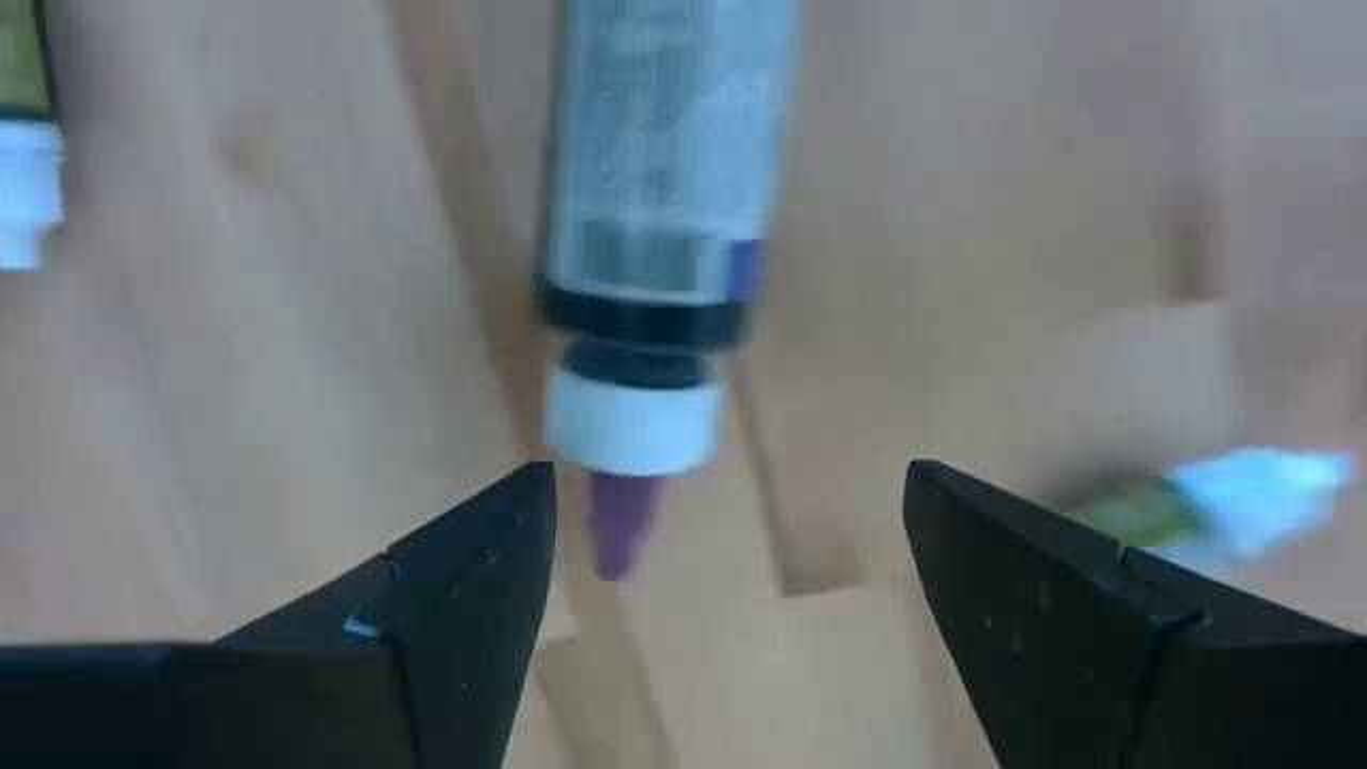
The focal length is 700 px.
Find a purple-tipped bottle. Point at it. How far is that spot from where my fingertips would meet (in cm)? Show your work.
Where the fingertips would meet: at (749, 502), depth ≈ 10.9 cm
Purple-tipped bottle: at (676, 65), depth ≈ 8.6 cm
Forward = object depth - fingertip depth = 8.6 - 10.9 = -2.3 cm
Right of the fingertips ≈ -1.1 cm
Down from the fingertips ≈ -5.8 cm
Distance = √(forward² + right² + down²) = √((-2.3)² + (-1.1)² + (-5.8)²) = 6.3 cm
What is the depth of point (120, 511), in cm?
14.7
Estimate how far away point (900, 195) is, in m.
0.122
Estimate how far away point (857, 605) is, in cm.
14.4
